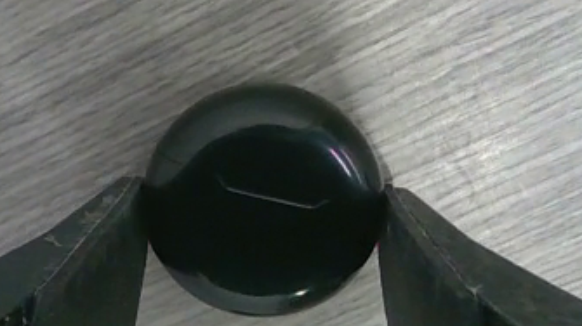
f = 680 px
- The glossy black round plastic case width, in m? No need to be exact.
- 0.05 meters
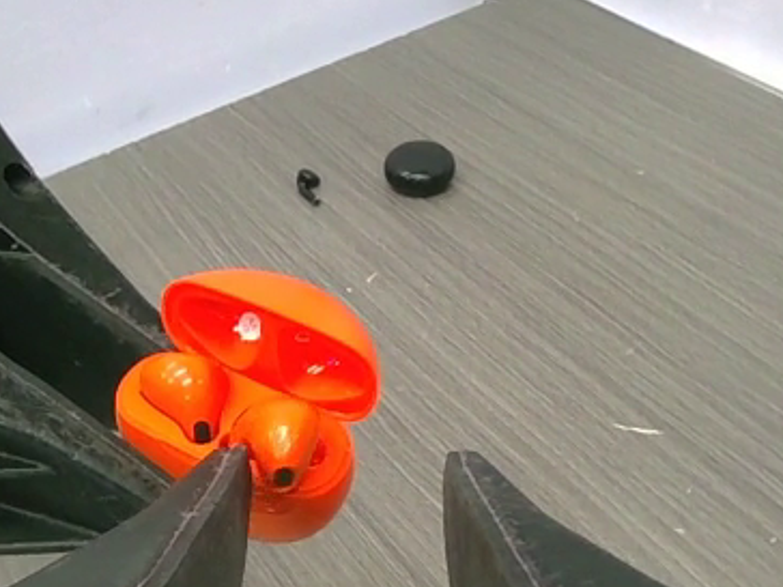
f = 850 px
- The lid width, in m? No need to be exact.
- 0.02 meters
